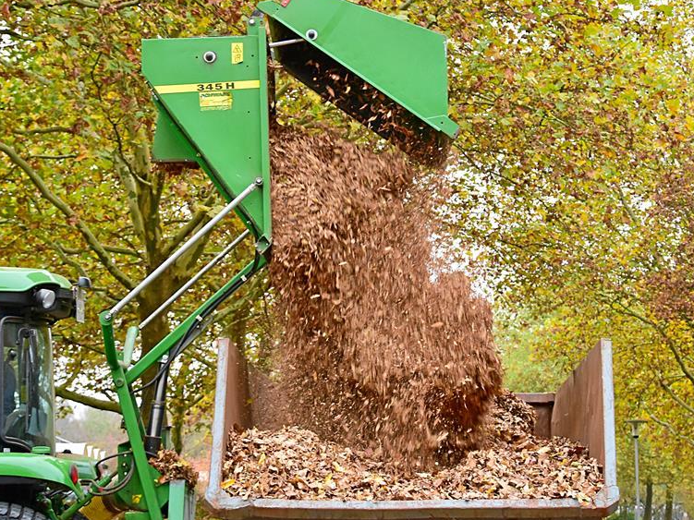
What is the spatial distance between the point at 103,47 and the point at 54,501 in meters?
4.82

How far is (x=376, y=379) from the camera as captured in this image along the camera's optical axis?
4948 mm

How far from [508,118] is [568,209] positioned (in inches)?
86.2

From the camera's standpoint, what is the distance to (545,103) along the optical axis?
34.3ft

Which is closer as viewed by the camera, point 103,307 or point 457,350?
point 457,350

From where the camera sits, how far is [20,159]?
10740mm

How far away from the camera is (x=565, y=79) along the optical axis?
414 inches

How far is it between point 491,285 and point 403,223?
7925 mm

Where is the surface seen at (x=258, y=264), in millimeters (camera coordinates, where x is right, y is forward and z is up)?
(-457, 5269, -24)

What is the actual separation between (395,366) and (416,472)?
52 centimetres

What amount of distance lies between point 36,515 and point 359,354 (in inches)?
66.9

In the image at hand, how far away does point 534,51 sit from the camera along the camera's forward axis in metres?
10.7

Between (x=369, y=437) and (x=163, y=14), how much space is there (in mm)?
5322

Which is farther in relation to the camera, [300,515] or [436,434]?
[436,434]

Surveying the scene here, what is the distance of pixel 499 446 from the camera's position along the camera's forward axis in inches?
203

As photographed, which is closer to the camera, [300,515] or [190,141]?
[300,515]

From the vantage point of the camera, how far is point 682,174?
1464 centimetres

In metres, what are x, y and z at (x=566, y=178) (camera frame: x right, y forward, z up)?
(2.37, 11.18, 0.88)

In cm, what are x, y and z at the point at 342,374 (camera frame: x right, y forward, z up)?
(-2, 513, -57)

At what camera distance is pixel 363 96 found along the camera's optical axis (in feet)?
18.7

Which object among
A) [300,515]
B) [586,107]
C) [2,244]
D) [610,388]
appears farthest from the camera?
[2,244]

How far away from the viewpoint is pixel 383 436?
16.1 feet

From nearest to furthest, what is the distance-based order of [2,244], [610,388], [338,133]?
[610,388], [338,133], [2,244]
